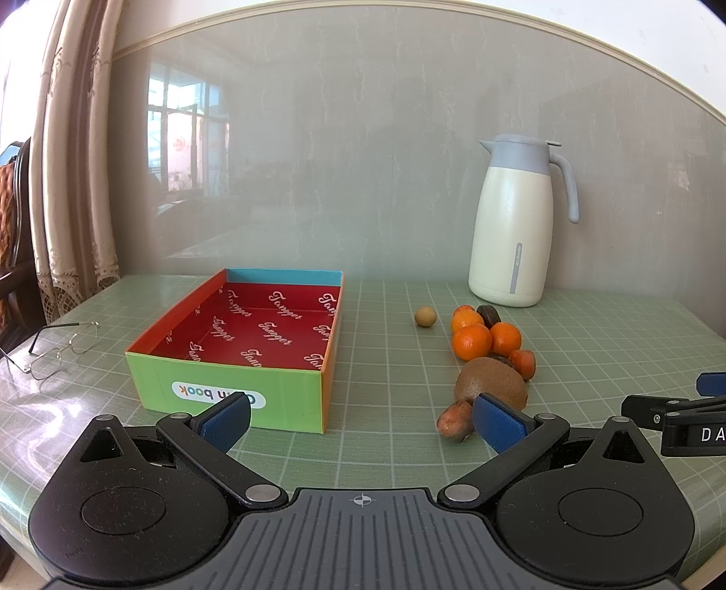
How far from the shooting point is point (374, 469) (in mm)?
216

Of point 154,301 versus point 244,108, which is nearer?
point 154,301

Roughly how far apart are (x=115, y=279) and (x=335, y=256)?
1.618 feet

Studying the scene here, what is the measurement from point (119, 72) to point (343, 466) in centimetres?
88.5

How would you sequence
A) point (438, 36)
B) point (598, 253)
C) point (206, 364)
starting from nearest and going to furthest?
1. point (206, 364)
2. point (438, 36)
3. point (598, 253)

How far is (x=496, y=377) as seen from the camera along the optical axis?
9.75 inches

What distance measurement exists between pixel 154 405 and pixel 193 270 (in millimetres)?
466

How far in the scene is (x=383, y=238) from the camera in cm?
59.5

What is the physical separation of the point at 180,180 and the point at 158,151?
0.09m

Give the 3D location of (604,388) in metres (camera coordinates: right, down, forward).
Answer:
(0.261, 0.081, 0.292)

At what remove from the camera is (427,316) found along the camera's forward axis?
41.6 centimetres

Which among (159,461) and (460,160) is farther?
(460,160)

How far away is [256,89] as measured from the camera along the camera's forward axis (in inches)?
19.79

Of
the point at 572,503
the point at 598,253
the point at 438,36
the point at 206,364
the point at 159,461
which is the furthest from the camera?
the point at 598,253

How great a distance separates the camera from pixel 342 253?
609mm

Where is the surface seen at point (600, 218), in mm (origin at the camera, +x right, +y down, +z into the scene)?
(480, -191, 542)

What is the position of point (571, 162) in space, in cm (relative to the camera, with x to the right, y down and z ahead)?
(39.9, -28.6, 50.9)

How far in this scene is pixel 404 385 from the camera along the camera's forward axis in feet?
1.01

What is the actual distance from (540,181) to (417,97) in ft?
0.84

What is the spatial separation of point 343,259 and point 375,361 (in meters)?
0.31

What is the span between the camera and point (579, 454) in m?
0.08

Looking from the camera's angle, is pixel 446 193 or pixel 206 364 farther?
pixel 446 193

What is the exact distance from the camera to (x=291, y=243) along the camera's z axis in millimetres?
609
